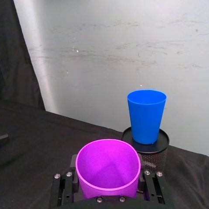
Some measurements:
Which is nearer to the camera, would you say: pixel (x=140, y=140) or pixel (x=48, y=120)?
Pixel (x=140, y=140).
Give me the range from the camera to pixel (x=142, y=157).
28.9 centimeters.
Is the camera closer to pixel (x=144, y=125) than to pixel (x=204, y=23)? True or false?
True.
How far apart, point to point, are pixel (x=112, y=7) and pixel (x=48, y=120)?
49.9 centimeters.
State how much farther from the camera pixel (x=112, y=7) is than pixel (x=132, y=97).
36.1 centimeters.
